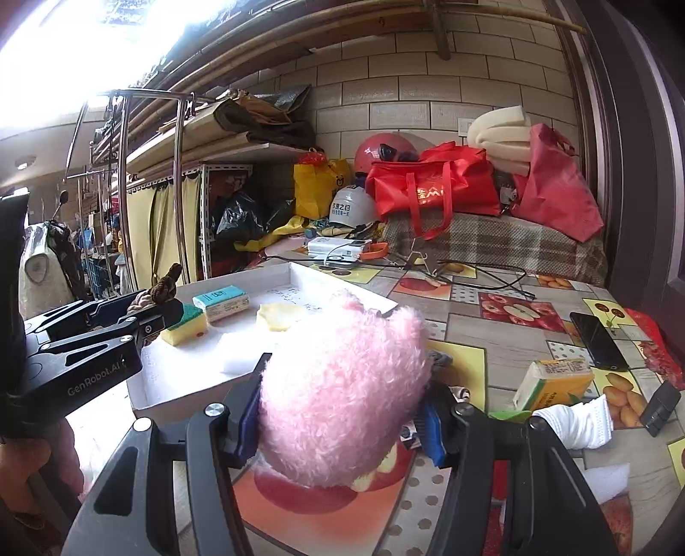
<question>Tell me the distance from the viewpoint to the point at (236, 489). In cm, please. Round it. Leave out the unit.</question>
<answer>13</answer>
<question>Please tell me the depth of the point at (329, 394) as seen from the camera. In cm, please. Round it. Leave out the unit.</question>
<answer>8</answer>
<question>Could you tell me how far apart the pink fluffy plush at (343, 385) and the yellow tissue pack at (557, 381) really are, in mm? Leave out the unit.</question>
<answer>201</answer>
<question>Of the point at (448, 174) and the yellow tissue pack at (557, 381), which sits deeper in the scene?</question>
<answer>point at (448, 174)</answer>
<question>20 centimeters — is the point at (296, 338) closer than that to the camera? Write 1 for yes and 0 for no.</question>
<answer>1</answer>
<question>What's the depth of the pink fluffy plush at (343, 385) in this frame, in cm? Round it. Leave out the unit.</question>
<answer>8</answer>
